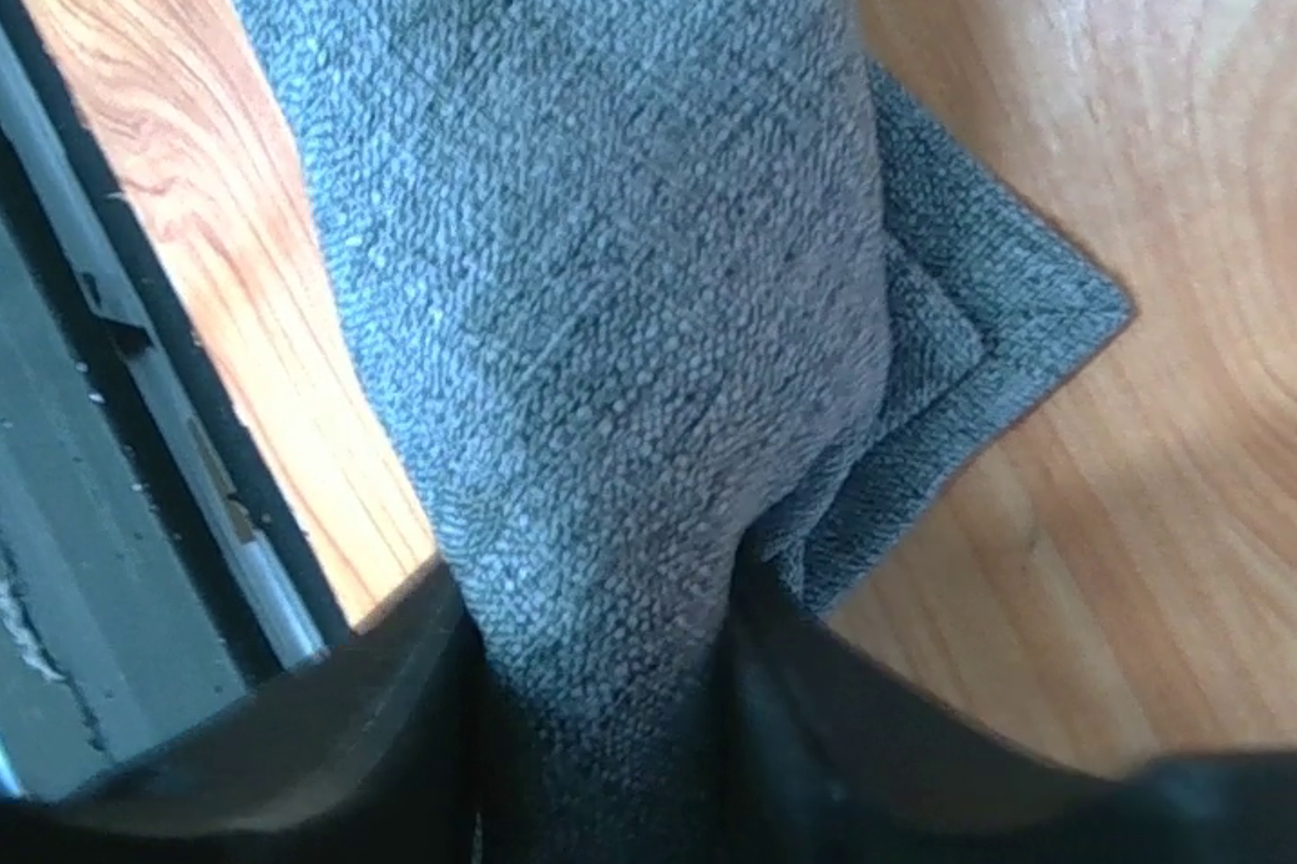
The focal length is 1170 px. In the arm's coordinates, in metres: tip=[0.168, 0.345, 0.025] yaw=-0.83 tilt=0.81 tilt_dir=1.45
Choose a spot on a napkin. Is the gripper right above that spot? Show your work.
Napkin: pixel (613, 183)
Going straight down, the gripper lands at: (665, 525)
Offset right in the image ≈ 0.022 m (measured parallel to the ground, though from here the point appears left of the landing spot)
Offset up in the image ≈ 0.051 m
Image right, in the arm's axes = (cos(yaw), sin(yaw)) = (cos(-0.83), sin(-0.83)) = (0.675, -0.738)
Image up, in the arm's axes = (-sin(yaw), cos(yaw)) = (0.738, 0.675)
Move = offset right × image right + offset up × image up = 0.022 × (0.675, -0.738) + 0.051 × (0.738, 0.675) = (0.052, 0.018) m
Goal = tip + move = (0.168, 0.345) + (0.052, 0.018) = (0.220, 0.363) m
Distance to move = √(0.052² + 0.018²) = 0.055 m
Lined up (within 0.02 m)? 0.055 ≥ 0.02, so no
